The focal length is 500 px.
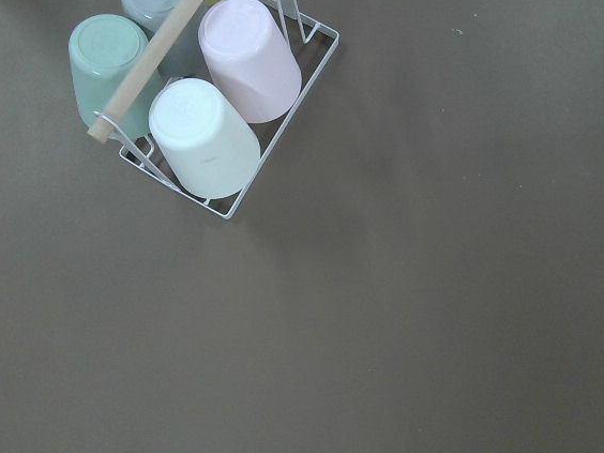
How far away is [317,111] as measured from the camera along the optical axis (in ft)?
1.710

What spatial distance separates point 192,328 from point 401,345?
0.201m

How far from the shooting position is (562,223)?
492mm

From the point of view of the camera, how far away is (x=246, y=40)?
362mm

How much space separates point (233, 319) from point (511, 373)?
26.5 centimetres

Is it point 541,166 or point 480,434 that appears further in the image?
point 541,166

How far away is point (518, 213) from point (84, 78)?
0.409 metres

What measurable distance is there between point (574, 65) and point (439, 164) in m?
0.179

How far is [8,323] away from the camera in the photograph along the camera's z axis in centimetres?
48.8

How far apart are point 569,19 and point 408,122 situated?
20.8 centimetres

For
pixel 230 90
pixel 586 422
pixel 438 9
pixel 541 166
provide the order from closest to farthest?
pixel 230 90 → pixel 586 422 → pixel 541 166 → pixel 438 9

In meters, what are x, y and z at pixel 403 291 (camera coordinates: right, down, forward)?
(0.098, 0.063, 0.484)

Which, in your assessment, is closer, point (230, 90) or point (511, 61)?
point (230, 90)

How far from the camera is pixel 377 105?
52.1 centimetres

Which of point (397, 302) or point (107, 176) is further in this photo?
point (107, 176)

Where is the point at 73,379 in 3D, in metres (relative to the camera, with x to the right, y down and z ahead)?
(-0.220, 0.148, 0.477)

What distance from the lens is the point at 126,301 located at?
1.607 feet

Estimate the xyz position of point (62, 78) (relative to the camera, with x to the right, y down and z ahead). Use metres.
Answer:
(-0.261, -0.161, 0.536)

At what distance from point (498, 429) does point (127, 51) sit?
0.450 m

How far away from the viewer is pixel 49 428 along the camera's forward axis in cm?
46.8

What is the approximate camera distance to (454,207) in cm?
49.8

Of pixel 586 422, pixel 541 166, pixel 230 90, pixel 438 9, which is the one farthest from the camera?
pixel 438 9

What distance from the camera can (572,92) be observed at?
0.517 metres
